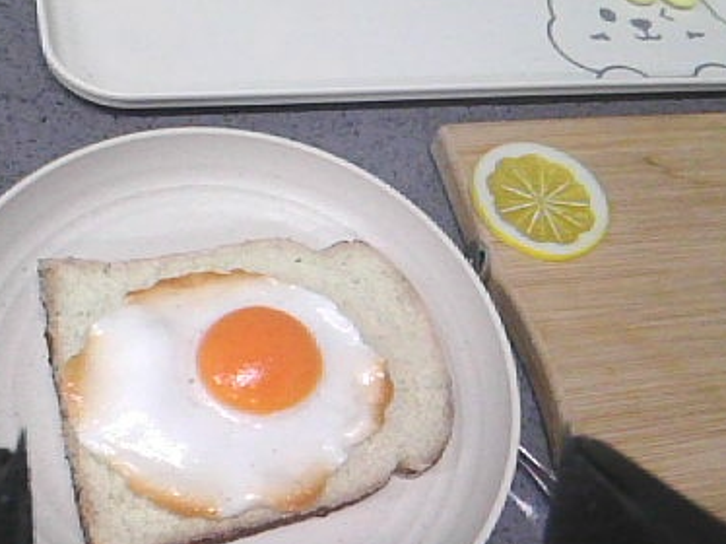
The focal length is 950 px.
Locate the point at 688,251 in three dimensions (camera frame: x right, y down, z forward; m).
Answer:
(0.134, -0.008, 0.408)

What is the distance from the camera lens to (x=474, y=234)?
387mm

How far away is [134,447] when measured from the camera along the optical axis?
0.939ft

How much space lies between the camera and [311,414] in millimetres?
310

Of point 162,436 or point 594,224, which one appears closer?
point 162,436

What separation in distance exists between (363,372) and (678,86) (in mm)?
251

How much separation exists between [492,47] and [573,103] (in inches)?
1.89

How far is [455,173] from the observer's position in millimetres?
403

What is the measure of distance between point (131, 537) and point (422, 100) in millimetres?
243

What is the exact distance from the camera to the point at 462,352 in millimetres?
347

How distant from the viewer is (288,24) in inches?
17.60

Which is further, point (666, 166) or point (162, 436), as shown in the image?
point (666, 166)

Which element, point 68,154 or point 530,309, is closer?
point 68,154

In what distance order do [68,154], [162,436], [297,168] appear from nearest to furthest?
[162,436], [68,154], [297,168]

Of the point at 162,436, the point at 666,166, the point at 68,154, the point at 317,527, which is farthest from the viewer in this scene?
the point at 666,166

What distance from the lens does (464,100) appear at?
0.45 meters

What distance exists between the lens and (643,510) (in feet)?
0.30

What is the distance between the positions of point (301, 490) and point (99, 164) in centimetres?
14.2

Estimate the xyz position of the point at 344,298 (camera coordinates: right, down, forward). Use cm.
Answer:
(-0.7, 0.9, 34.1)

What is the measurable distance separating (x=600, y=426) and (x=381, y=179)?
0.14 metres

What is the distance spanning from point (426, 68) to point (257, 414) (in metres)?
0.22

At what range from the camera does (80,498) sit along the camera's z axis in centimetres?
28.1

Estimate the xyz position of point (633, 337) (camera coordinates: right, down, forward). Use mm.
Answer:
(103, 25, 374)
